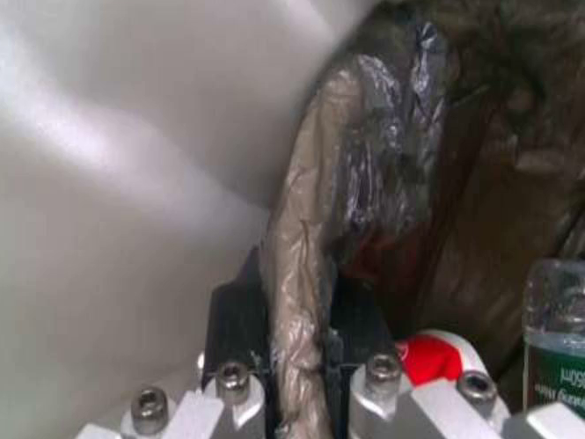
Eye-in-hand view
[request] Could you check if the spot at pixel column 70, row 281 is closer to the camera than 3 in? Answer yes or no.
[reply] no
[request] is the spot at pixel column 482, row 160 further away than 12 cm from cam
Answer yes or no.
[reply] yes
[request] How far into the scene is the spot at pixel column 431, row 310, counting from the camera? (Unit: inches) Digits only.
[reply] 11
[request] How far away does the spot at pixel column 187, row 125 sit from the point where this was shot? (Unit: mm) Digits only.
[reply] 151
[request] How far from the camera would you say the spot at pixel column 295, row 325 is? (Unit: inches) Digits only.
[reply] 4
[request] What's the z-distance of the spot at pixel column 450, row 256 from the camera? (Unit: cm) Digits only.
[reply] 26
